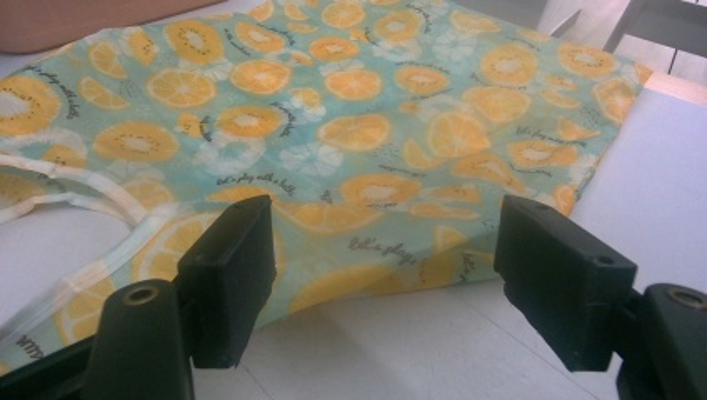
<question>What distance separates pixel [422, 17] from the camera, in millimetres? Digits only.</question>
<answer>376</answer>
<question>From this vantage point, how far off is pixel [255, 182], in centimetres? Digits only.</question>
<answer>22.0</answer>
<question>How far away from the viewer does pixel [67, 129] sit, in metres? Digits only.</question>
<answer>0.226</answer>
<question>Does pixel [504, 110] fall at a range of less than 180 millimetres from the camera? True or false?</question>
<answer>False.</answer>
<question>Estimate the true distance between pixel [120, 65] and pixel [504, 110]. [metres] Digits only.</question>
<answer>0.290</answer>
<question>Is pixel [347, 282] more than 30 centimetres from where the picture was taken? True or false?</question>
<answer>False.</answer>
